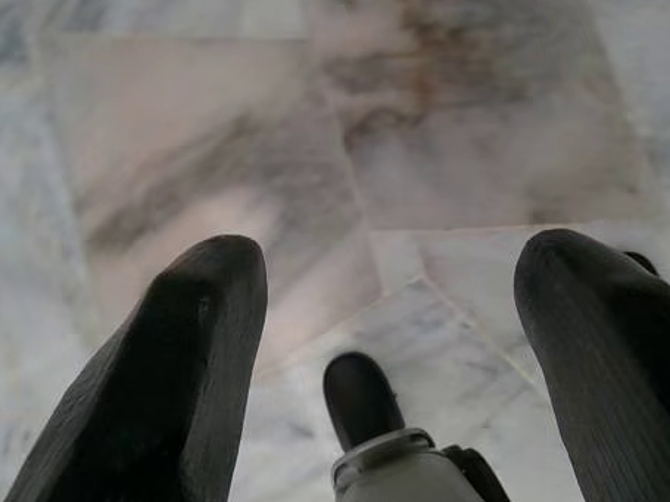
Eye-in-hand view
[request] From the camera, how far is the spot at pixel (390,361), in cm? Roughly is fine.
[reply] 66
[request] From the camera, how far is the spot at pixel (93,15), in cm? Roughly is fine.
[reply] 71
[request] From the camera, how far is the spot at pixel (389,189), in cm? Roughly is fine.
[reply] 67
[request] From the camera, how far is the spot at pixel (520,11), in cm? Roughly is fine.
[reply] 68
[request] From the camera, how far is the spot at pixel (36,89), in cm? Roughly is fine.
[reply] 70
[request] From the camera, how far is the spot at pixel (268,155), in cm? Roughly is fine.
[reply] 68
